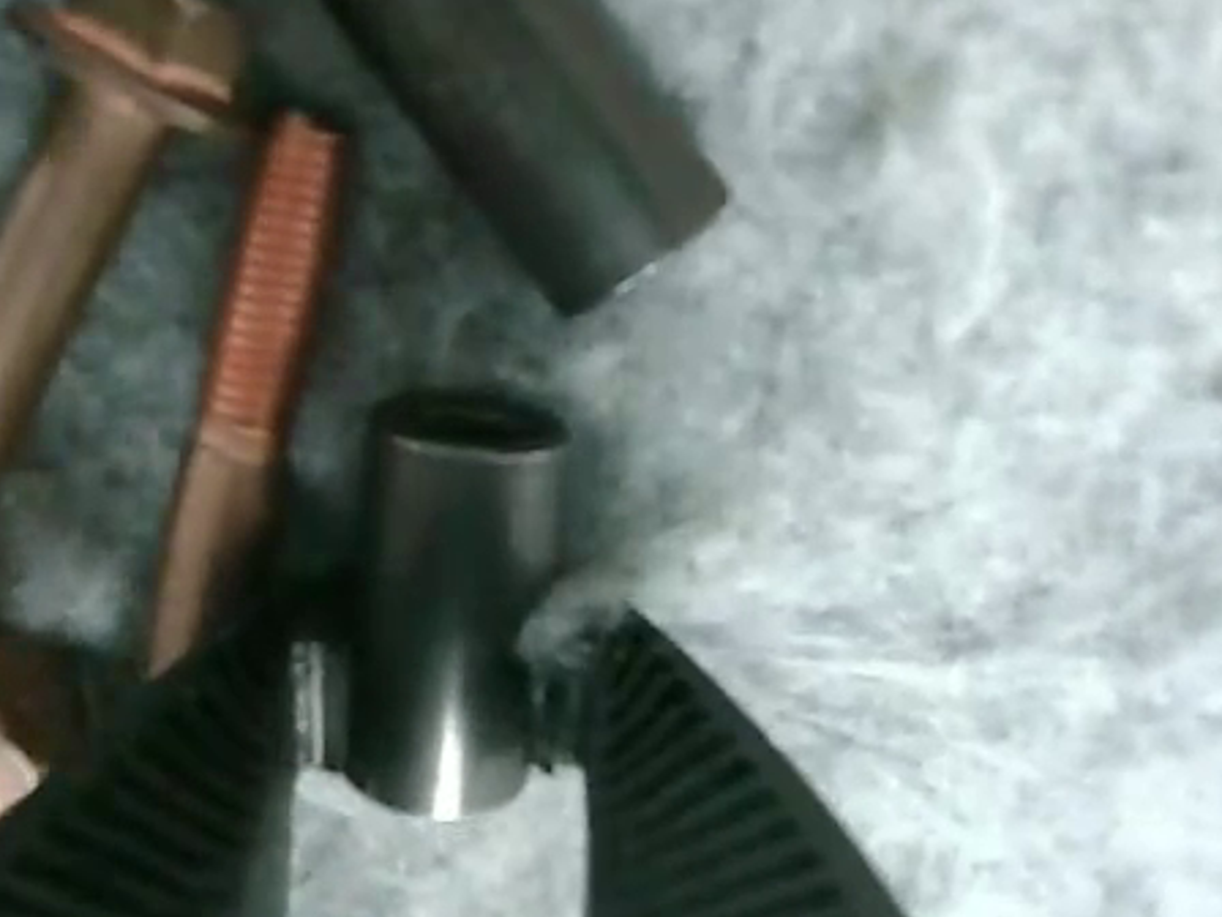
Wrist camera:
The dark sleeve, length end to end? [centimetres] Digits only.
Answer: 3.8
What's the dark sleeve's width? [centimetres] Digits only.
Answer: 1.7
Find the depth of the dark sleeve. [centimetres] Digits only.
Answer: 10.3
